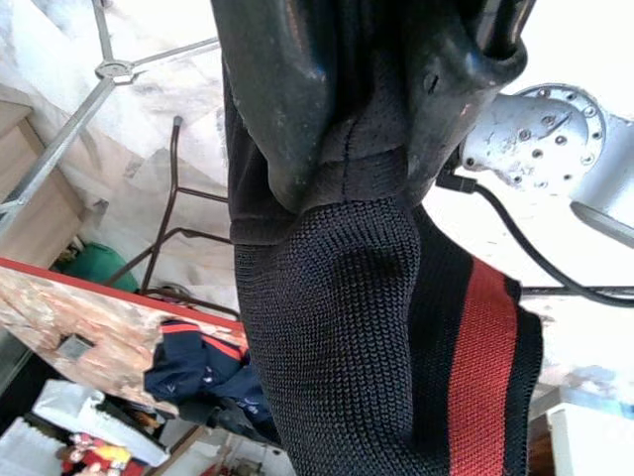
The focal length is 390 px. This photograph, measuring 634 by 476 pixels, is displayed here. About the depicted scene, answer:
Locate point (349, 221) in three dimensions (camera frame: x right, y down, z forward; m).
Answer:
(0.005, -0.004, 0.065)

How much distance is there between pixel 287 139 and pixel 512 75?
36 millimetres

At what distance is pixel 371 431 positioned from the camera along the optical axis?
66mm

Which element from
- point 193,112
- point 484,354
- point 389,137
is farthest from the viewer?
point 193,112

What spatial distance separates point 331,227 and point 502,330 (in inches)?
2.31

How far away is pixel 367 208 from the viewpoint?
2.51 inches

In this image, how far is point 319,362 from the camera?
0.071 meters

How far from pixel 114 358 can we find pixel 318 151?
3.969 ft

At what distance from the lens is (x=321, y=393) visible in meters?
0.070

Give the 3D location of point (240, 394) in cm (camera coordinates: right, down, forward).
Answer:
(-16.2, 30.9, 83.0)

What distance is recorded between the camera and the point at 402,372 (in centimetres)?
6.8

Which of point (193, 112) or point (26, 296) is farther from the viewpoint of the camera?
point (193, 112)

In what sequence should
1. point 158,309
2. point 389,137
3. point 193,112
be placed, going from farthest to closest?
point 193,112 > point 158,309 > point 389,137

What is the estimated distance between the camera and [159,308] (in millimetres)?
790

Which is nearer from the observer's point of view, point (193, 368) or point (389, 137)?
point (389, 137)

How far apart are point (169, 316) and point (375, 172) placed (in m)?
0.812

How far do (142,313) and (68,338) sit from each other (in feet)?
1.132

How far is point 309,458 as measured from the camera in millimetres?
73

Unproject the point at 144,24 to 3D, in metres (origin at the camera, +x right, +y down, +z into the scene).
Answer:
(-0.455, -0.590, 1.026)

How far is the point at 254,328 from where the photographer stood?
9.3 cm

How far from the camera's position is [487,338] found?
94mm

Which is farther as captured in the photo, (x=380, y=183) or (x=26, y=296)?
(x=26, y=296)

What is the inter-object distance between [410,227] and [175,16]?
115.5 cm
